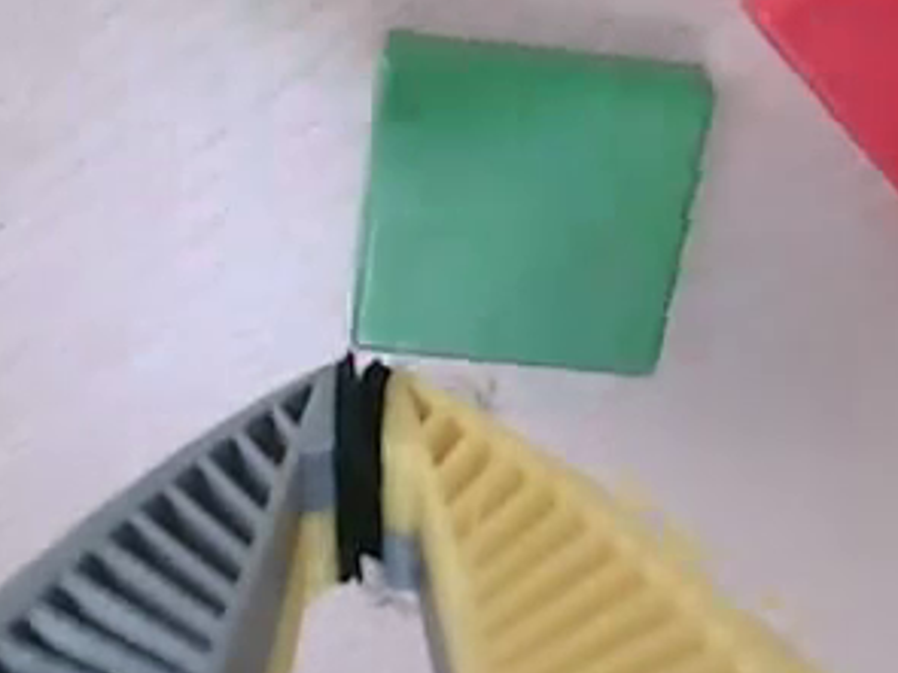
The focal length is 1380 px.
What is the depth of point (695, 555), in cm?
17.3
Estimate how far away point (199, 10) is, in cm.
14.1
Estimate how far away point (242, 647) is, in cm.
9.4
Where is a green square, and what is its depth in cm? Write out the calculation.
Pixel: (528, 205)
Endpoints: (366, 189), (690, 225)
Apparent size = sqrt((690 - 366)^2 + (225 - 189)^2) = 326 px
Physical size: about 3.5 cm
Depth = focal length * physical size / apparent size = 1380 * 3.5 / 326 = 14.8 cm
